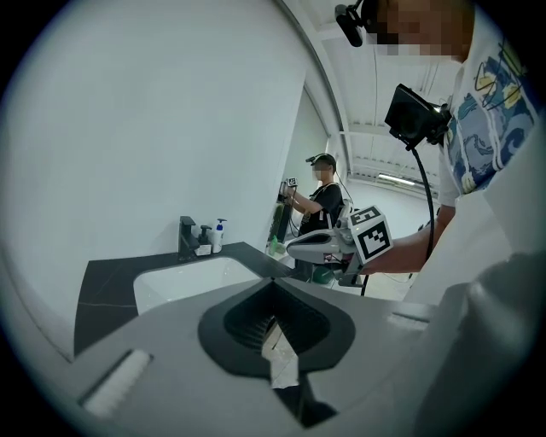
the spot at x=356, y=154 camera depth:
9 feet
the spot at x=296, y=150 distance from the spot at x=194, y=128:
4 feet
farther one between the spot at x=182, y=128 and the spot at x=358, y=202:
The spot at x=358, y=202
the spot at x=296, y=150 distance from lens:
5 feet
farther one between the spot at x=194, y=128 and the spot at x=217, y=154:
The spot at x=217, y=154
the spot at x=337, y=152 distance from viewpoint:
8 feet
